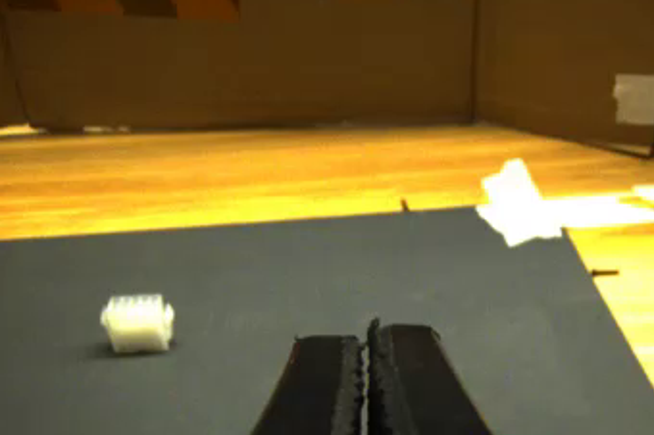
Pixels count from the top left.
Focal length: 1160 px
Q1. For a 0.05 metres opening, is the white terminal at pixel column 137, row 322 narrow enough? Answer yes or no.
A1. yes

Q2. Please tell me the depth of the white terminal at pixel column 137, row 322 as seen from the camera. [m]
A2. 0.461 metres

